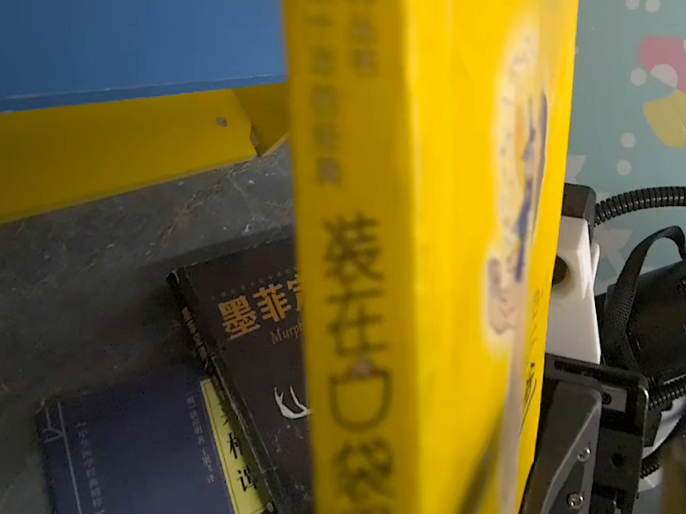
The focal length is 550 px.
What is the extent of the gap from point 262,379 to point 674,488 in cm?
39.4

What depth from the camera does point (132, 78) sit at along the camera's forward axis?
346 millimetres

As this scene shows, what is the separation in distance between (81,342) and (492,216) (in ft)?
1.318

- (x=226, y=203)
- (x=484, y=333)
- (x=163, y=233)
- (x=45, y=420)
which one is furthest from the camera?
(x=226, y=203)

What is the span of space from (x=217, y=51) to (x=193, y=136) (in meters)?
0.143

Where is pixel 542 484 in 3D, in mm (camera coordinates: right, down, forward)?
(75, 80, 207)

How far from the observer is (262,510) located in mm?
436

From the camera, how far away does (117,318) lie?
447 millimetres

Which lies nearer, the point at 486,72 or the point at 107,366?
the point at 486,72

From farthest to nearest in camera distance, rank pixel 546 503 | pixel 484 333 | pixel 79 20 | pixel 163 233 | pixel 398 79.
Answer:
pixel 163 233, pixel 79 20, pixel 546 503, pixel 484 333, pixel 398 79

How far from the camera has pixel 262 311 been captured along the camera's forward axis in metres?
0.477

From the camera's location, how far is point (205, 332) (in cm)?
44.9

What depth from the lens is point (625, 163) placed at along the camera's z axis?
0.675 metres

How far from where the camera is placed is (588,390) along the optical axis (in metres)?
0.234

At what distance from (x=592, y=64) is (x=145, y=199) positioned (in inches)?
21.19

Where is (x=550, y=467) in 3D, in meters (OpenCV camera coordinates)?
(0.080, 0.076, 0.211)

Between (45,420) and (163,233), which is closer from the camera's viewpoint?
(45,420)

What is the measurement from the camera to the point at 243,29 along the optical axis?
416 millimetres

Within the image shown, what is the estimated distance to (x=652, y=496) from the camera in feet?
2.413

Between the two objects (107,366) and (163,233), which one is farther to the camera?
(163,233)

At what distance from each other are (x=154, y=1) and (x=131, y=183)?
144 mm

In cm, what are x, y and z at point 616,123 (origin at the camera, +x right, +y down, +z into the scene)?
(36.6, -16.5, 66.6)

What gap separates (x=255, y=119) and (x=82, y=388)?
0.828 ft
